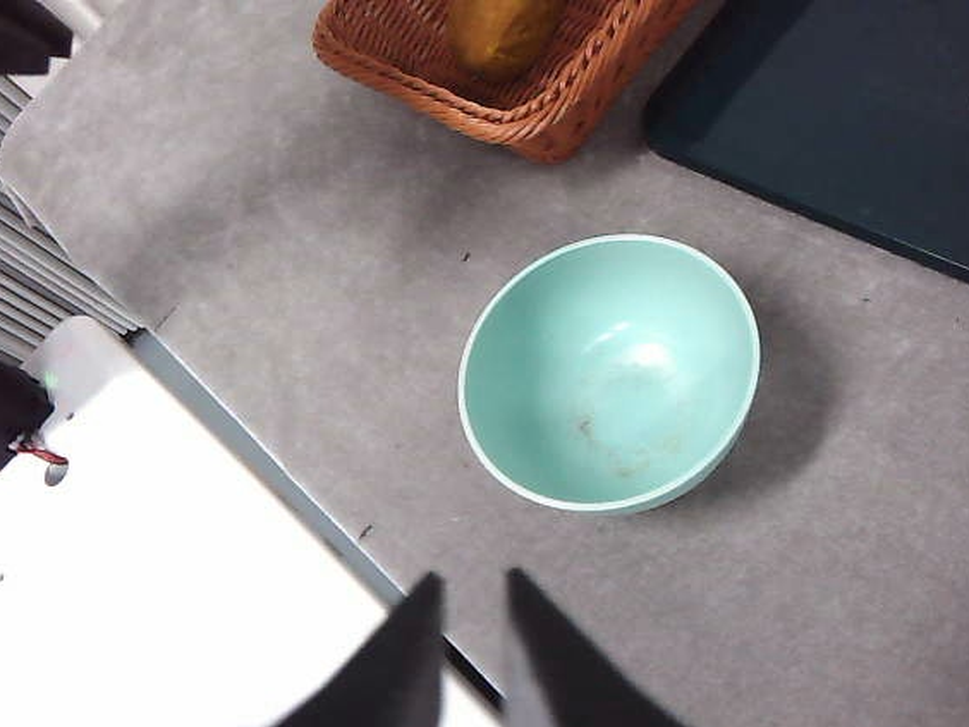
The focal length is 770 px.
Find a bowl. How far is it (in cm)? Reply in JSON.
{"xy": [607, 382], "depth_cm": 36.2}
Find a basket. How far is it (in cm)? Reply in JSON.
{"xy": [390, 43], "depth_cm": 48.0}
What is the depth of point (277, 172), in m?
0.516
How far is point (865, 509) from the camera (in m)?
0.299
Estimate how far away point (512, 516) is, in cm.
35.7
